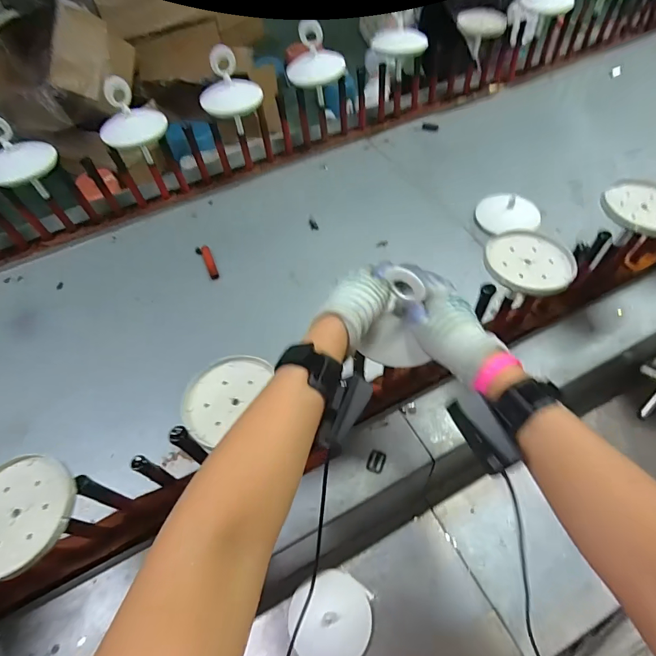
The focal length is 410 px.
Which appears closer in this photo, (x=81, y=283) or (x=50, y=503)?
(x=50, y=503)

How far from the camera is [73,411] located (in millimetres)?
686

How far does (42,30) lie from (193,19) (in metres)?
0.698

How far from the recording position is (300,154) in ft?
3.216

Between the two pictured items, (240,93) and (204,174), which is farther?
(204,174)

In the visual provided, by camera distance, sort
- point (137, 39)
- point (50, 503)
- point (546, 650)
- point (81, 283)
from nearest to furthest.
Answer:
point (50, 503) → point (546, 650) → point (81, 283) → point (137, 39)

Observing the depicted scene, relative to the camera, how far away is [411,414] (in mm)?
626

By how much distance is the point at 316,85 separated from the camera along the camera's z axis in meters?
0.872

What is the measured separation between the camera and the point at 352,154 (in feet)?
3.231

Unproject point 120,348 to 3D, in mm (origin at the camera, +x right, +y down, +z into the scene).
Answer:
(-369, 36, 723)

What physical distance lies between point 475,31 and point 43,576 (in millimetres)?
1274

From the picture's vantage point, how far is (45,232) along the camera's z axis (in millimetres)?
850

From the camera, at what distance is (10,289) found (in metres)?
0.822

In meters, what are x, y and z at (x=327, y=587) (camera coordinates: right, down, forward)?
(-0.001, 0.398, 0.623)

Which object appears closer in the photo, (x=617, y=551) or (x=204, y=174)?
(x=617, y=551)

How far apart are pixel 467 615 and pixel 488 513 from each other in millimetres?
155

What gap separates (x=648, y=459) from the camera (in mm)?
766

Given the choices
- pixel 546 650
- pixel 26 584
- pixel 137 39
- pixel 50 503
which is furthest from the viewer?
pixel 137 39

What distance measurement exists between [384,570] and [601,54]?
4.728 feet

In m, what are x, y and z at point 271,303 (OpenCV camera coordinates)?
(-0.111, -0.048, 0.793)

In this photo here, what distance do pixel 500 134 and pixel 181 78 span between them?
6.043 feet

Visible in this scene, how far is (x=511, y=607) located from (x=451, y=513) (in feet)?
0.500

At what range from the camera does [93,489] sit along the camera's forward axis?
1.555 feet
